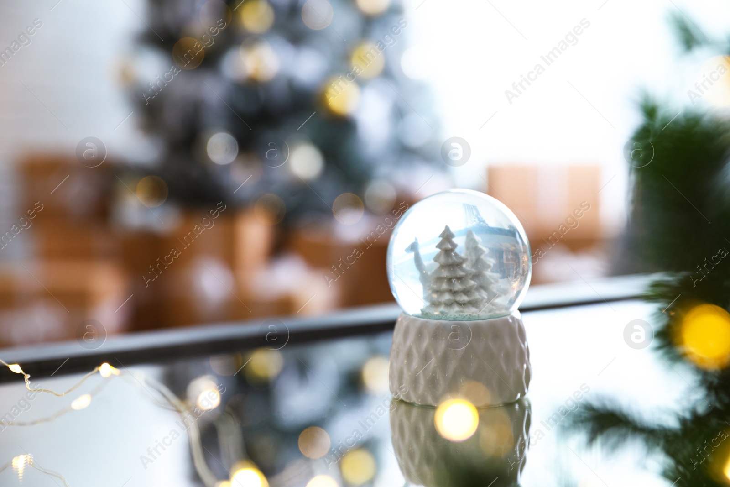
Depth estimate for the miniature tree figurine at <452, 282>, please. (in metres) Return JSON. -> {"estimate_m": 0.362}
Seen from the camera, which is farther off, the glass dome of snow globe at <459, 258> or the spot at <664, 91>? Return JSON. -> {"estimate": "glass dome of snow globe at <459, 258>"}
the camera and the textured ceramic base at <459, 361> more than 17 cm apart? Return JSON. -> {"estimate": true}
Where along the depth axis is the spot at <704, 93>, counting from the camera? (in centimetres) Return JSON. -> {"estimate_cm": 23.6}
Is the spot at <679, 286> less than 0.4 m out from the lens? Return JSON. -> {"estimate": true}
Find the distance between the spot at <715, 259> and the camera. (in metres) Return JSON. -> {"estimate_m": 0.238}
